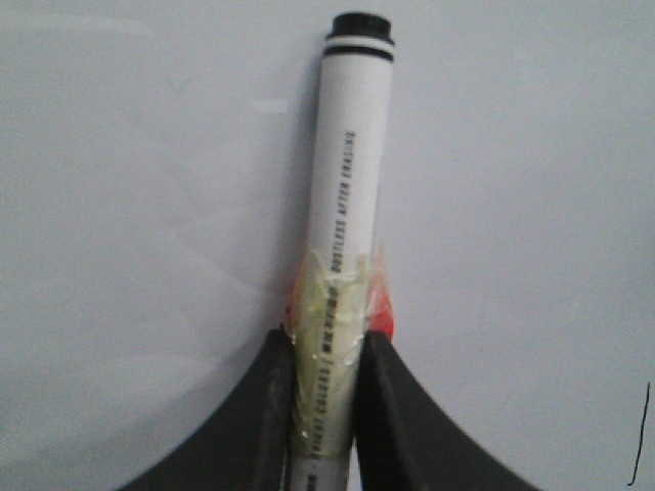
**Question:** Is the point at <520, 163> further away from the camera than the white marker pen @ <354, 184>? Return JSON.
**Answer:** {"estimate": true}

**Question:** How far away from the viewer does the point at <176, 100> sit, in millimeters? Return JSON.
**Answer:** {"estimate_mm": 105}

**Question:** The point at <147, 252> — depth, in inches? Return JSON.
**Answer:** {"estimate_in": 4.4}

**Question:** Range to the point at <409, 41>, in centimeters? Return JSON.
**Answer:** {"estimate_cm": 12.0}

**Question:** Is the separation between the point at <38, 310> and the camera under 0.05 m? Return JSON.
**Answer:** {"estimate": false}

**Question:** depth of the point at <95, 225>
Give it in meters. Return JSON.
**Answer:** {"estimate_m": 0.108}

